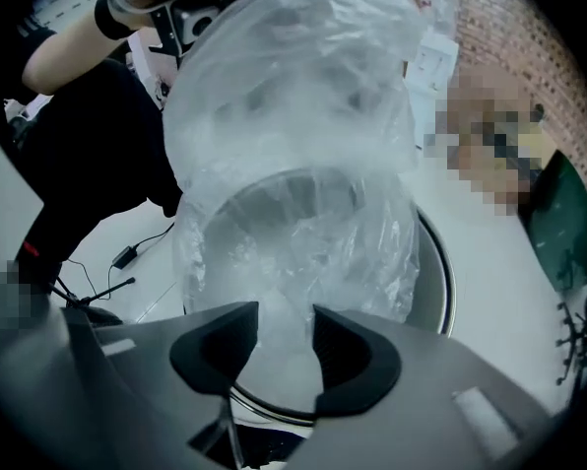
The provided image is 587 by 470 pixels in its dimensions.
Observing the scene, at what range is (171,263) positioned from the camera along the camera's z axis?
1.417 ft

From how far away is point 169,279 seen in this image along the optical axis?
0.400 metres

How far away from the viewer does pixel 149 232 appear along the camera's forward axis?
19.91 inches

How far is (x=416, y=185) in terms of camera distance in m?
0.613

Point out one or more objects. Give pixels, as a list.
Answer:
- wastebasket (441, 280)
